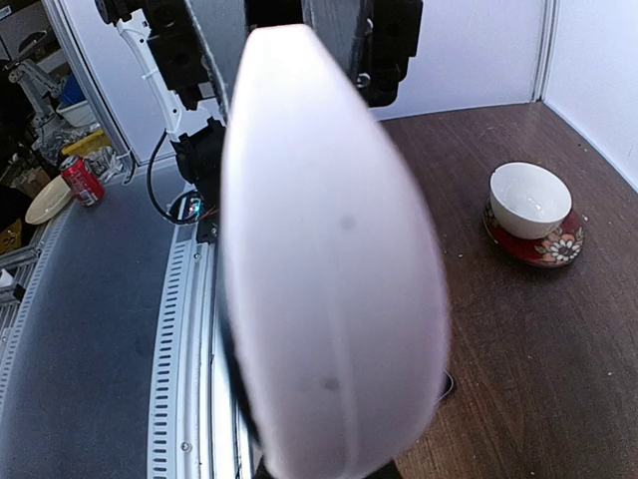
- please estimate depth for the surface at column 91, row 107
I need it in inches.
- I'd say 22.3 in.
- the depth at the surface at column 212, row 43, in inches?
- Its depth is about 2.8 in.
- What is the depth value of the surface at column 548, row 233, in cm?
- 36.7 cm or so.
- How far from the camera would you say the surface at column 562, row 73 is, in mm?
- 587 mm from the camera.
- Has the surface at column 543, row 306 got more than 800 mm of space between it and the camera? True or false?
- False
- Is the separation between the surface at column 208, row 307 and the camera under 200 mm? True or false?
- False
